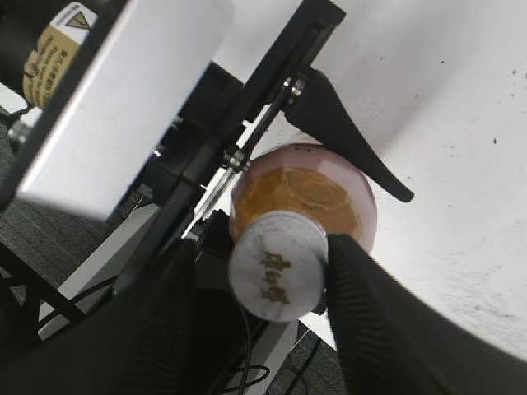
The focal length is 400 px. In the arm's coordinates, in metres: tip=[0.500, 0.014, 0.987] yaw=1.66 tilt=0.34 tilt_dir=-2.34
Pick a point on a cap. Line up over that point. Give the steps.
Cap: at (277, 276)
Spot straight below the gripper: (261, 266)
Error right in the picture ≈ 0.005 m
Error up in the picture ≈ -0.002 m
Picture right, in the arm's axes = (cos(yaw), sin(yaw)) = (cos(1.66), sin(1.66)) = (-0.089, 0.996)
Picture up, in the arm's axes = (-sin(yaw), cos(yaw)) = (-0.996, -0.089)
Move = error right × picture right + error up × picture up = 0.005 × (-0.089, 0.996) + (-0.002) × (-0.996, -0.089) = (0.002, 0.005) m
New position = tip + move = (0.500, 0.014) + (0.002, 0.005) = (0.502, 0.019) m
Distance to move = √(0.002² + 0.005²) = 0.005 m
Lined up before moving (within 0.02 m)? 0.005 < 0.02, so yes
